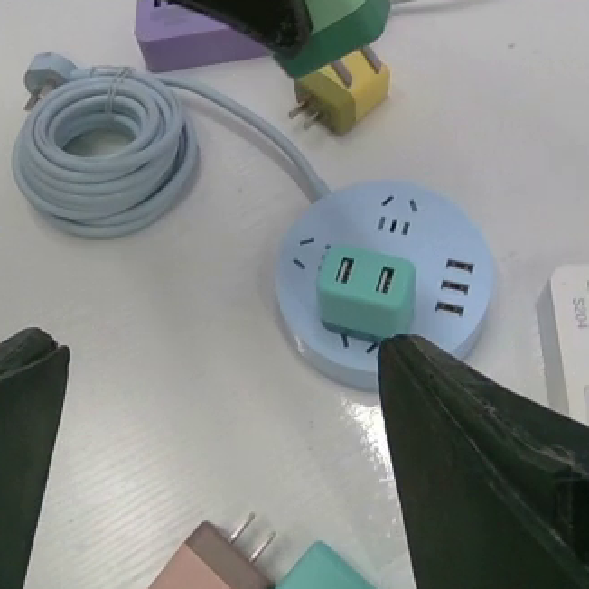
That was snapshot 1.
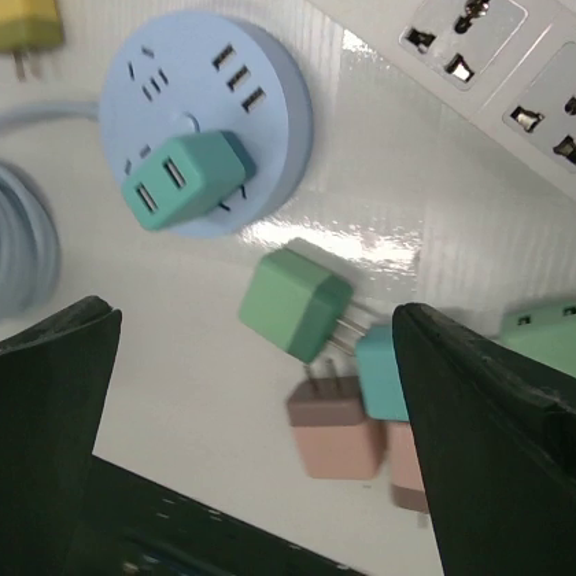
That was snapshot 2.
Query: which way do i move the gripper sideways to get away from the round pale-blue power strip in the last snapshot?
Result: Right
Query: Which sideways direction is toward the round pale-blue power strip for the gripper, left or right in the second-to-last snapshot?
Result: Right
